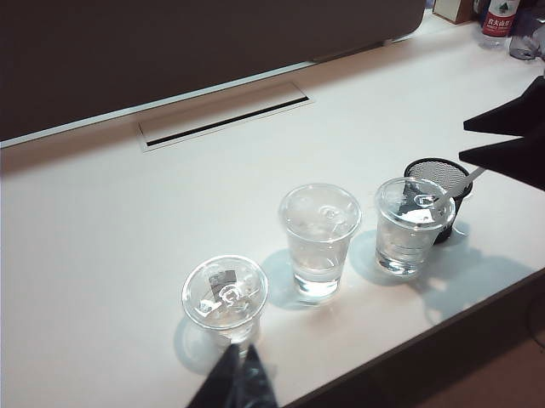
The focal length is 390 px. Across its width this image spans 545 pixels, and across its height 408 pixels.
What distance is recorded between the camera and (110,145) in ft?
2.682

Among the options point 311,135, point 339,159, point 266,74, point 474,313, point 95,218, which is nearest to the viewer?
point 474,313

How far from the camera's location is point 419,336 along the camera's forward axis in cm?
49.4

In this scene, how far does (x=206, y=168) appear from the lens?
2.461 feet

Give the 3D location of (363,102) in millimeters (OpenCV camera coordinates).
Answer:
(192, -237, 892)

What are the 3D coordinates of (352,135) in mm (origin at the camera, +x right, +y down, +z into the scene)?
(152, -144, 802)

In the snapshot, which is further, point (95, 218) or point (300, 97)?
point (300, 97)

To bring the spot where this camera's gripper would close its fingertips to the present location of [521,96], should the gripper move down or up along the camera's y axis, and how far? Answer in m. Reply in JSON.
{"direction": "up", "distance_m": 0.150}

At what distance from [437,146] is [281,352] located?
51.1cm

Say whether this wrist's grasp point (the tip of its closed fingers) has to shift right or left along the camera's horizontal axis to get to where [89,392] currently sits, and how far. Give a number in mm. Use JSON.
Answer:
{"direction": "left", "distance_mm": 217}

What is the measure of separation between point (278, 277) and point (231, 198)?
0.191m

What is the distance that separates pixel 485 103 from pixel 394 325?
23.93 inches

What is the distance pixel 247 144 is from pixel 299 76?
30.7 centimetres

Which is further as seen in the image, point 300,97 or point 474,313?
point 300,97

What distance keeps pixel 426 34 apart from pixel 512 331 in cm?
92.5

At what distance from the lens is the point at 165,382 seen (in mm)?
468

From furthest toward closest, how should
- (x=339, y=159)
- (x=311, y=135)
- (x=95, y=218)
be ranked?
(x=311, y=135), (x=339, y=159), (x=95, y=218)

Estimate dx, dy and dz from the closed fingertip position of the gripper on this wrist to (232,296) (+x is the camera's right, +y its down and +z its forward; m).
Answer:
(-0.044, 0.065, 0.340)

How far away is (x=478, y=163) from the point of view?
1.270 feet

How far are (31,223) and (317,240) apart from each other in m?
0.524

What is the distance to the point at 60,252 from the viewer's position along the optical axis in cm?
61.9

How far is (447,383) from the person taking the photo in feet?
3.530

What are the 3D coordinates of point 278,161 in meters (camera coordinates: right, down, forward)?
(-0.003, -0.084, 0.754)

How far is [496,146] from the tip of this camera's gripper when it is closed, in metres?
0.362

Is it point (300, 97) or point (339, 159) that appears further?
point (300, 97)

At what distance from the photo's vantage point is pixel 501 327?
3.882ft

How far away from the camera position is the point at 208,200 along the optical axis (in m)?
0.687
